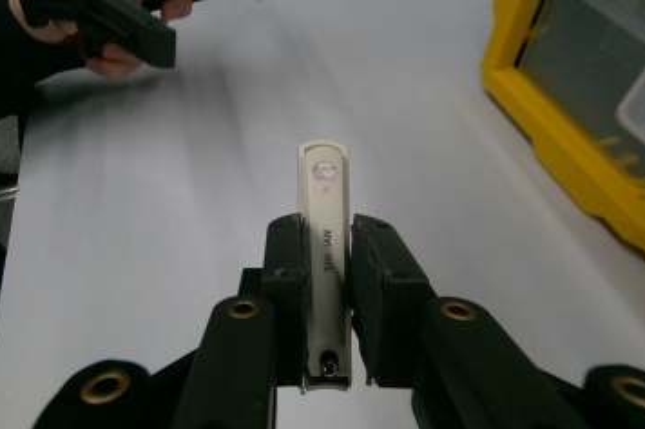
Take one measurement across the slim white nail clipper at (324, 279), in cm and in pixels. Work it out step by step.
Actual span: about 5.7 cm
Edge pixels: (323, 141), (326, 386)
Span in the image = sqrt((326 - 323)^2 + (386 - 141)^2) = 245 px
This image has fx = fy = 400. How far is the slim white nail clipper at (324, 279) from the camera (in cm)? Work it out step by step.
Distance from the camera = focal length * actual span / span in the image = 400 * 5.7 / 245 = 9.3 cm
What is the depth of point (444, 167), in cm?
26.5
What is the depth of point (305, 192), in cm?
9.5
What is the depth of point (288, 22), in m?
0.380
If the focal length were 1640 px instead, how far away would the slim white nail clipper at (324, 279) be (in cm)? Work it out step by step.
Distance from the camera = focal length * actual span / span in the image = 1640 * 5.7 / 245 = 38.2 cm
